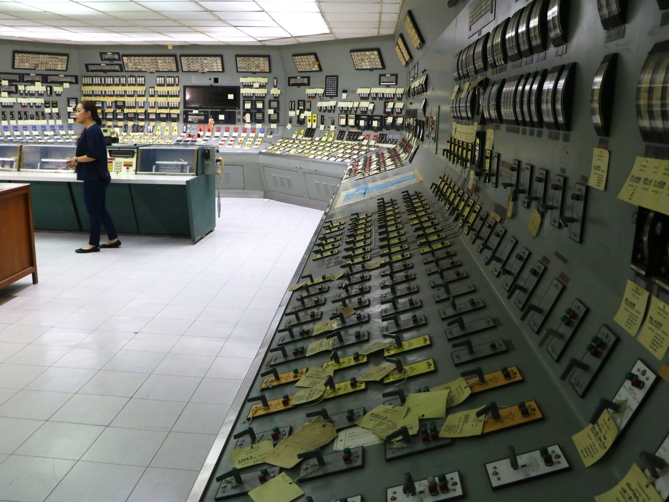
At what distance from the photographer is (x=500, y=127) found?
2.37 meters

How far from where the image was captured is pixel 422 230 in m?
2.97

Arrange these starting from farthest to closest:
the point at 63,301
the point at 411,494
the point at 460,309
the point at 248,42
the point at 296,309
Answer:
1. the point at 248,42
2. the point at 63,301
3. the point at 296,309
4. the point at 460,309
5. the point at 411,494

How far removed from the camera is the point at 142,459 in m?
2.70

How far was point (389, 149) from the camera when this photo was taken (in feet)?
26.4

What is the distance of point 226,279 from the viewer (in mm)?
5712

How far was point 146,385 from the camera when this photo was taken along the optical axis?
344 centimetres

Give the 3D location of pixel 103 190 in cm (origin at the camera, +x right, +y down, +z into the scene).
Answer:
(-287, -76, 667)

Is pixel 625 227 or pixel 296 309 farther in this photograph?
pixel 296 309

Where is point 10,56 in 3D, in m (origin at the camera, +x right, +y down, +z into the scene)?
(-6.43, -3.87, 10.67)

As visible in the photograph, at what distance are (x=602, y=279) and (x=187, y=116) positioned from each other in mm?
11251

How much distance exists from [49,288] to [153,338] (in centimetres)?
182

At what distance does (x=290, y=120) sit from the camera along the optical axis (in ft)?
36.2

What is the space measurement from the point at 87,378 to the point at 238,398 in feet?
7.28

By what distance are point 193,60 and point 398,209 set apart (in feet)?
29.5

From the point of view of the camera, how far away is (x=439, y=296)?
201cm

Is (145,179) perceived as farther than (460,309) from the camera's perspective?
Yes

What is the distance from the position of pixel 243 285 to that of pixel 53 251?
9.26 feet

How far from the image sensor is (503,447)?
118cm

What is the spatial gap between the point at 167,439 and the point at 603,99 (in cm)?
261

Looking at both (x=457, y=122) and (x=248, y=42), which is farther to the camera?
(x=248, y=42)

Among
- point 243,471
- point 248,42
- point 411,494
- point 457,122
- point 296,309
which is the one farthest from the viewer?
point 248,42

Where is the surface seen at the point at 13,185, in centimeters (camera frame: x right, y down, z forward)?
(-309, -63, 516)
